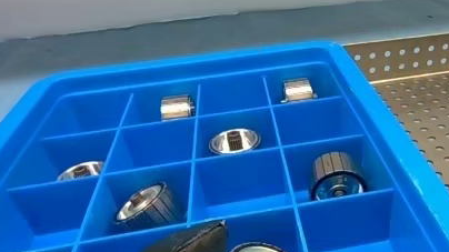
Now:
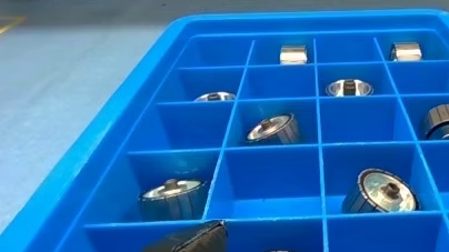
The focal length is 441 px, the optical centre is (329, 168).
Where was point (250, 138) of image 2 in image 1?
[120, 218]
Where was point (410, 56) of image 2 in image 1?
[300, 94]
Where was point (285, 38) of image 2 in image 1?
[167, 87]
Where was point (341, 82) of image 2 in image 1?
[225, 134]
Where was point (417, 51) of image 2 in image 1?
[307, 88]
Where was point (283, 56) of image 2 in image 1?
[164, 109]
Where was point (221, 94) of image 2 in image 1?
[90, 165]
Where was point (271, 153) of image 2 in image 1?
[135, 238]
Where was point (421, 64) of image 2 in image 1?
[311, 105]
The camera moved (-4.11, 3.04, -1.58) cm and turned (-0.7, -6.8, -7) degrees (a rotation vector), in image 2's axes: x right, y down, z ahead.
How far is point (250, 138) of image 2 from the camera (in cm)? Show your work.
Match in image 1: (120, 218)
Lens distortion: small
Corrected for the turn = (120, 218) rotated by (0.7, 6.8, 7) degrees = (177, 189)
Parallax in x = 177 - 250 = -73 px
Pixels from centre = 177 - 329 = -152 px
Depth = (focal length * move right - pixels from centre * move ahead) / parallax = (441 * (-4.11) - (-152) * (-1.58)) / (-73) = (-1812.51 - 240.16) / (-73) = -2052.67 / (-73) = 28.1 cm
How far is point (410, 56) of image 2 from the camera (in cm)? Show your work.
Match in image 1: (300, 94)
Lens distortion: small
Corrected for the turn = (300, 94) rotated by (0.7, 6.8, 7) degrees = (362, 89)
Parallax in x = 362 - 410 = -48 px
Pixels from centre = 362 - 329 = 33 px
Depth = (focal length * move right - pixels from centre * move ahead) / parallax = (441 * (-4.11) - 33 * (-1.58)) / (-48) = (-1812.51 - (-52.14)) / (-48) = -1760.37 / (-48) = 36.7 cm
